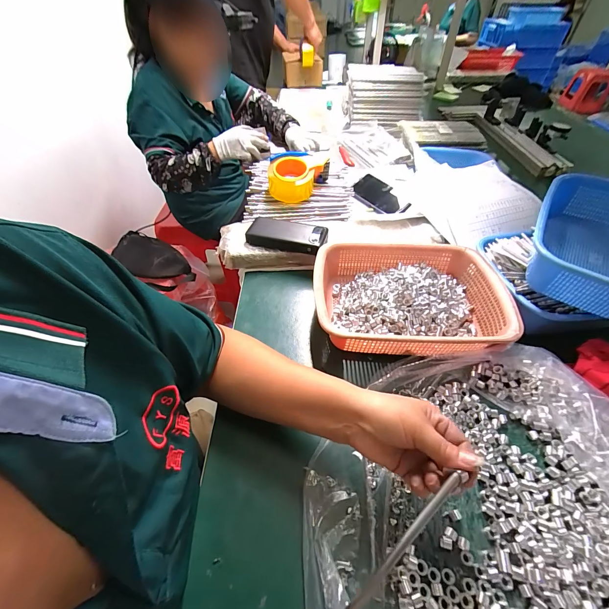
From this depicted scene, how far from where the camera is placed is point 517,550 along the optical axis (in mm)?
308

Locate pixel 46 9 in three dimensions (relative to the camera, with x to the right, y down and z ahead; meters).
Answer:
(-0.690, -0.788, 0.804)

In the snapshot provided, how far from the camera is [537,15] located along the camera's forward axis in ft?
5.405

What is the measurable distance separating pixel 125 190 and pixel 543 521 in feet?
4.510

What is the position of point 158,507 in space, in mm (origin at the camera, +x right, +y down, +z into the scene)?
(-106, 148, 219)

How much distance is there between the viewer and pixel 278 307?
20.99 inches

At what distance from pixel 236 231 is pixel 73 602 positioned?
1.750 ft

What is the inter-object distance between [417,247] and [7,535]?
568 millimetres

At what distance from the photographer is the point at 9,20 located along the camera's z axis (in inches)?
32.66

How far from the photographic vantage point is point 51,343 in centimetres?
16.6

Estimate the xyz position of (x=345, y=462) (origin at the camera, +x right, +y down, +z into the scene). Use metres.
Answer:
(0.050, 0.189, 0.361)

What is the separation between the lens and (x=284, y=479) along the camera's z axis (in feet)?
1.175

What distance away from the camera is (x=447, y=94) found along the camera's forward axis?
4.598 feet

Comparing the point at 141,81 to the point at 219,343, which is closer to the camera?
the point at 219,343

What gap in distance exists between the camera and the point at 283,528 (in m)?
0.328

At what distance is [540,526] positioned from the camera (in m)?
0.320

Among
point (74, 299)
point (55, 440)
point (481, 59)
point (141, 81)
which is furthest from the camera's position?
point (481, 59)

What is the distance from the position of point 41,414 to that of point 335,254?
46.8 cm

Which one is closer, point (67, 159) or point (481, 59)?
point (67, 159)

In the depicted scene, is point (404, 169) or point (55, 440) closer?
point (55, 440)

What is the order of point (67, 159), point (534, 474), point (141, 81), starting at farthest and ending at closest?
point (67, 159) > point (141, 81) > point (534, 474)

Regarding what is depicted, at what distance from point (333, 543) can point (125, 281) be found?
329 mm

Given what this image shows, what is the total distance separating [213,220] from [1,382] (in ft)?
3.114
